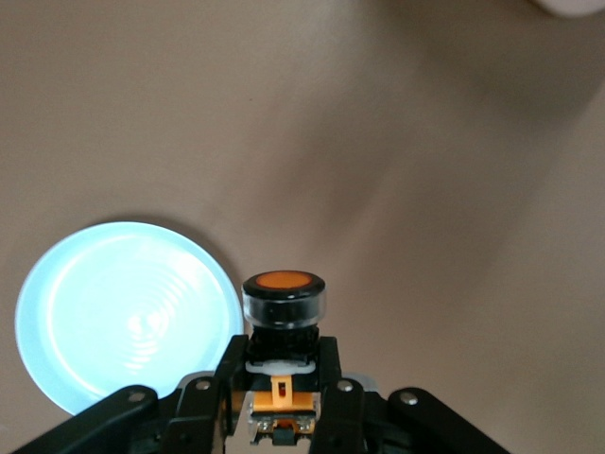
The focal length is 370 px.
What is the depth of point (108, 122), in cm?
30.5
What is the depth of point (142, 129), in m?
0.309
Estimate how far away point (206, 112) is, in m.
0.313
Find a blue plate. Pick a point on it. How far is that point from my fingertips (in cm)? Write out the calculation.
Where the fingertips would meet: pixel (282, 369), depth ~ 16.4 cm
Blue plate: pixel (127, 305), depth ~ 31.9 cm
Forward = object depth - fingertip depth = 31.9 - 16.4 = 15.5 cm
Right of the fingertips ~ -14.6 cm
Down from the fingertips ~ 0.2 cm
Straight-line distance = sqrt(forward**2 + right**2 + down**2) = sqrt(15.5**2 + (-14.6)**2 + 0.2**2) = 21.3 cm
